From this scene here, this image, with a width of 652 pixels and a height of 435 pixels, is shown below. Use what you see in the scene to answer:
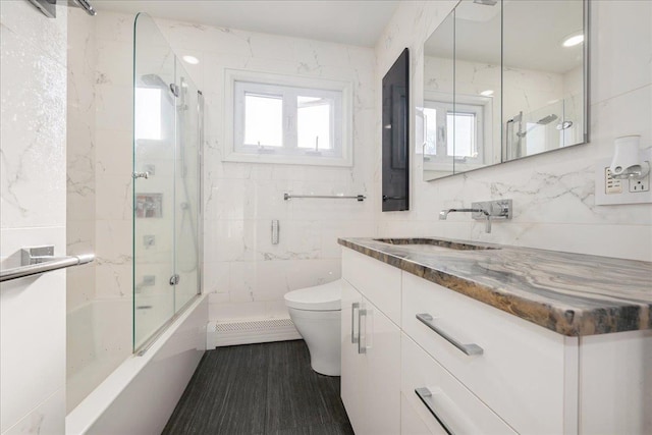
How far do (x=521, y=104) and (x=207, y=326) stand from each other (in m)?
2.26

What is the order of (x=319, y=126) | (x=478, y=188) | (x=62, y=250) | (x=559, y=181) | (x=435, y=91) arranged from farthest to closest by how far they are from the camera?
(x=319, y=126) → (x=435, y=91) → (x=478, y=188) → (x=559, y=181) → (x=62, y=250)

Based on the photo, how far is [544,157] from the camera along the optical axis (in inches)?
37.0

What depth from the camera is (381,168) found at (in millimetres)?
2238

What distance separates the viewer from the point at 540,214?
0.95 metres

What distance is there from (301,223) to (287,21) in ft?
5.09

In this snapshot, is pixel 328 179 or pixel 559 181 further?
pixel 328 179

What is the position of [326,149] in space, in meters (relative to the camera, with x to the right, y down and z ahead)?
(0.00, -0.59, 2.37)

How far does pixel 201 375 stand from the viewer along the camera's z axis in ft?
5.52

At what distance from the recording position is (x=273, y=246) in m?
2.22

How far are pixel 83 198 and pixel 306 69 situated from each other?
188cm

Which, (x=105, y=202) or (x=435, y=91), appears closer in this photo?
(x=435, y=91)

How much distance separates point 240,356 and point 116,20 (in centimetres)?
259

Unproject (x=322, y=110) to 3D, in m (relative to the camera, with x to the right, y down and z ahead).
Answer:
(-0.03, -0.93, 2.38)

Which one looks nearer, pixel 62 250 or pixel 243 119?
pixel 62 250

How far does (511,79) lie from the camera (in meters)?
1.08

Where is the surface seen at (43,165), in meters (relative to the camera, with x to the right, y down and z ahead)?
(-0.65, -0.12, 0.63)

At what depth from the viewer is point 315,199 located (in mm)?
2287

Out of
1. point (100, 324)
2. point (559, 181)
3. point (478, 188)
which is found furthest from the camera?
point (100, 324)

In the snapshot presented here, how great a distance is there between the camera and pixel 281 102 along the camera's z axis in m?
2.29

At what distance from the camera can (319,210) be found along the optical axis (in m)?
2.30

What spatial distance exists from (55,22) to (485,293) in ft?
3.60

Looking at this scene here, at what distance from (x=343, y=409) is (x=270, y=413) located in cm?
37
